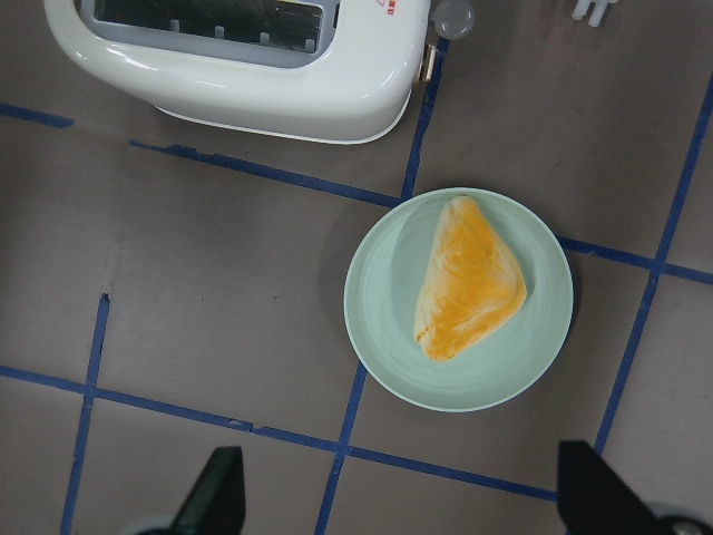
The toaster seen at (241, 55): left or right of the hand? Answer in a sentence. Answer: Compared with the jaws, the toaster seen at (241, 55) is off to the left.
I need the distance between the fingertips and the knob seen at (452, 17). No need to be exact. Answer in a sentence. Answer: The distance from the fingertips to the knob seen at (452, 17) is 10 inches.
Still short of the toaster seen at (241, 55) after the jaws advance 13 inches straight ahead? True or false? Answer: False
Homework: in the wrist camera image, how far above or below the gripper axis is the toaster seen at (241, 55)? No need to be exact. Answer in a sentence. Answer: In the wrist camera image, the vertical offset of the toaster seen at (241, 55) from the gripper's pointing line is 7 inches up.
